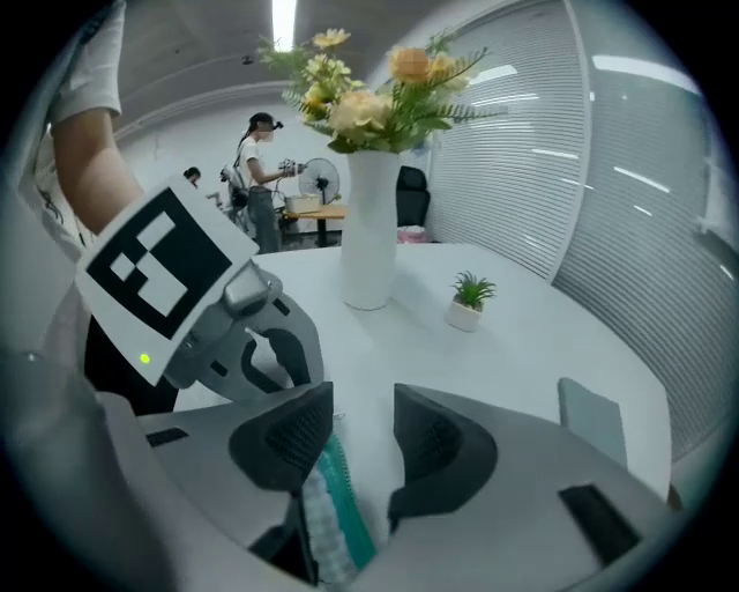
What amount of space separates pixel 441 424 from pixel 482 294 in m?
0.233

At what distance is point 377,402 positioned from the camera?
0.552 feet

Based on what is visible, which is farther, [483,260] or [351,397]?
[483,260]

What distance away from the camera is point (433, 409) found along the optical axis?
0.071m

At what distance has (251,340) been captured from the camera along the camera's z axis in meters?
0.112

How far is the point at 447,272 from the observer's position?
0.454 metres

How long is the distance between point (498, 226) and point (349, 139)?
0.992m

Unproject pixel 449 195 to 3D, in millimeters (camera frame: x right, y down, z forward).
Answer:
(582, -716, 1043)

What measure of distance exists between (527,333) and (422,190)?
4.096 ft

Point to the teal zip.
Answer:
(338, 509)

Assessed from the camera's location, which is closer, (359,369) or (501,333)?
(359,369)

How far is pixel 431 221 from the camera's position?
127.0 centimetres

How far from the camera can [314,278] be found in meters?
0.385

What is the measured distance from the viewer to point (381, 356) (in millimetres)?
220

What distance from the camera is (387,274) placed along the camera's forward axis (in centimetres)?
27.5

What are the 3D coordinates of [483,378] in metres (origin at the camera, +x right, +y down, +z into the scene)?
(0.152, 0.104, 0.190)

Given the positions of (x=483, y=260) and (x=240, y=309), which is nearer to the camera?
(x=240, y=309)

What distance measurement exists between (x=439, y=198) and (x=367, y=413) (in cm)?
141.8
